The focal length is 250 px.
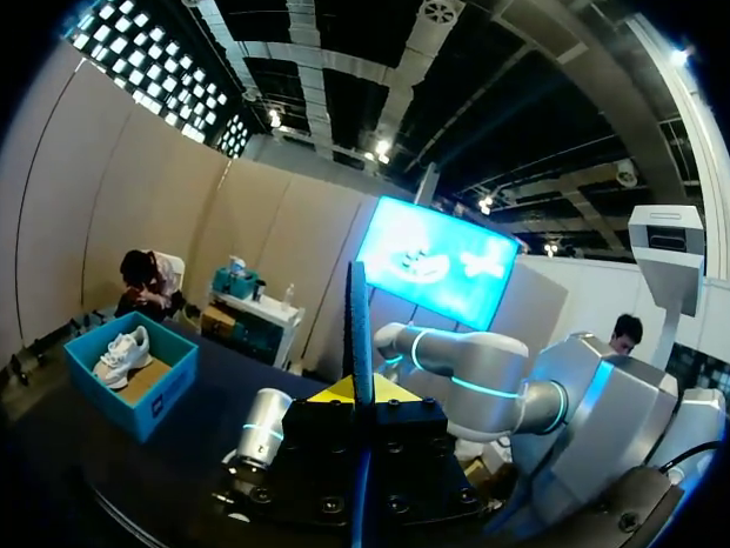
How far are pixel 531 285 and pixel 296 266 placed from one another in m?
2.296

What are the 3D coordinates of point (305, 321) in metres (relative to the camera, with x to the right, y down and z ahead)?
(-0.574, 0.454, 2.303)

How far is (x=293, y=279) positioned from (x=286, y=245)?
338 mm

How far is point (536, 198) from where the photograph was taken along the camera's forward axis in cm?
597.2

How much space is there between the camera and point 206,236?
2361 mm

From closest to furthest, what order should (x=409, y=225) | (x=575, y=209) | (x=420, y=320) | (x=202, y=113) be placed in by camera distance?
1. (x=409, y=225)
2. (x=420, y=320)
3. (x=202, y=113)
4. (x=575, y=209)

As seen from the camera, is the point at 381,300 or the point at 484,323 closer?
the point at 484,323

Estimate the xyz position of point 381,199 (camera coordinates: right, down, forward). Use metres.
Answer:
(0.122, -0.556, 1.794)

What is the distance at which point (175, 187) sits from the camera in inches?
73.19

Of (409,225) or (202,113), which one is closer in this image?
(409,225)

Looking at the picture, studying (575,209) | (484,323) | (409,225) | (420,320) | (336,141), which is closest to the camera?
(484,323)

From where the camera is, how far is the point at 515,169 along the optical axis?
5.375 m

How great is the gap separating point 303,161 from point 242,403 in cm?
860.7

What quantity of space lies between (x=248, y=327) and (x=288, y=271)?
0.722 meters

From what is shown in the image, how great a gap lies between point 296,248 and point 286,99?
6316 millimetres

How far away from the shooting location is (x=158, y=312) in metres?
1.209

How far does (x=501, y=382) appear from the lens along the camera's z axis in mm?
309

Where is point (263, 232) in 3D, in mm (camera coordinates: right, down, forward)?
(-1012, -422, 2328)

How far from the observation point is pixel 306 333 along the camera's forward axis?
2.302 m

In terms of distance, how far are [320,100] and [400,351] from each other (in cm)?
699.7

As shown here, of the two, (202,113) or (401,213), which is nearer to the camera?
(401,213)

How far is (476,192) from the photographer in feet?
23.851

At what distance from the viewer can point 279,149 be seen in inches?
307.08
